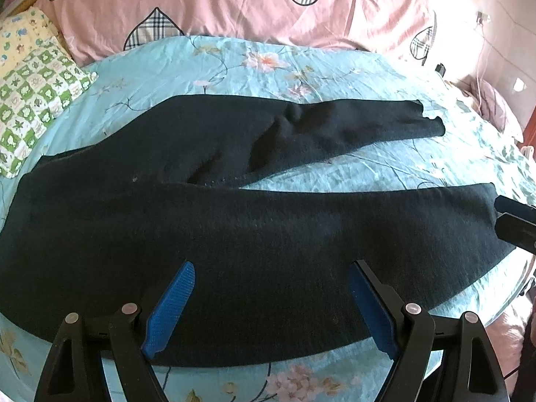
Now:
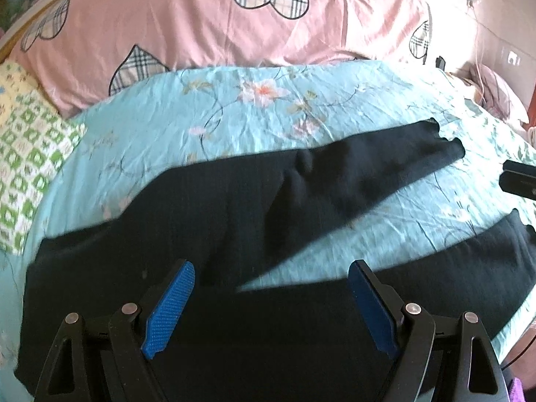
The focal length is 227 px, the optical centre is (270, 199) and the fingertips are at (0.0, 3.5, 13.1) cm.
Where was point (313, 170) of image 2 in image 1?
[300, 119]
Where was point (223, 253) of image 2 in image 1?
[210, 166]
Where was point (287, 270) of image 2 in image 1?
[267, 184]
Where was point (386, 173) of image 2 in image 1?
[365, 128]
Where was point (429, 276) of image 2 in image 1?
[401, 210]
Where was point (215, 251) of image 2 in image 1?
[202, 165]
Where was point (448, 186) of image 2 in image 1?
[425, 150]
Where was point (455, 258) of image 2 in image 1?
[427, 199]
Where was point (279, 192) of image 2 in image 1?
[267, 130]
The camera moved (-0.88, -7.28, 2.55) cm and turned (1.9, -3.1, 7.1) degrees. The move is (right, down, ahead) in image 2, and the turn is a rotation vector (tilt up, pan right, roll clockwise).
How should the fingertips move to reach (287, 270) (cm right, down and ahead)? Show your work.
In image 1: (267, 184)
Lens distortion: small
With the camera's turn undone = (267, 184) rotated by (-1.9, 3.1, -7.1) degrees = (278, 191)
Shift in y = 191 - 270 = -79 px
Pixels from centre = 191 - 199 = -8 px
Depth = (focal length * move down - pixels from centre * move ahead) / shift = (227 * (-7.28) - (-8) * 2.55) / (-79) = (-1652.56 - (-20.4)) / (-79) = -1632.16 / (-79) = 20.7 cm
Right of the camera ≈ 1.6 cm
Down from the camera ≈ 6.6 cm
From the fingertips = (right, down, depth) - fingertips = (1.6, 6.6, 20.7) - (0.0, 3.5, 13.1) = (1.6, 3.1, 7.6) cm
If I closed now, would that point be between the fingertips? no
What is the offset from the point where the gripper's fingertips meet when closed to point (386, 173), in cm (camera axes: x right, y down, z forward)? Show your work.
In image 1: (365, 128)
Lens distortion: too large to triangulate
Estimated depth ≈ 25.2 cm
Right of the camera ≈ 14.2 cm
Down from the camera ≈ -3.2 cm
From the fingertips = (right, down, depth) - fingertips = (14.2, -3.2, 25.2) - (0.0, 3.5, 13.1) = (14.2, -6.7, 12.1) cm
If I closed now, would that point be between the fingertips? no
